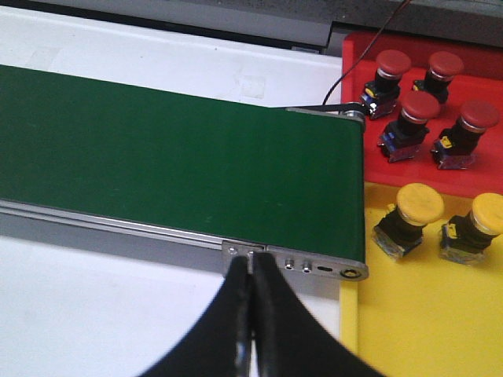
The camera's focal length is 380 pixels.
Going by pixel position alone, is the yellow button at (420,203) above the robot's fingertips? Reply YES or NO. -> YES
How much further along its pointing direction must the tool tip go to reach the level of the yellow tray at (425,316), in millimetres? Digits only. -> 171
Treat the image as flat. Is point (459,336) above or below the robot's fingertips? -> below
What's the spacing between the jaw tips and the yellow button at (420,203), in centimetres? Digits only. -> 23.9
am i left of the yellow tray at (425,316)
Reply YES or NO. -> YES
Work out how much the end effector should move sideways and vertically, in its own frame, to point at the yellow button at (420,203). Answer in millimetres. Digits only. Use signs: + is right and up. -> 137, -57
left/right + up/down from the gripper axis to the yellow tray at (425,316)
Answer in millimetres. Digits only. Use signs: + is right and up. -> 150, -156
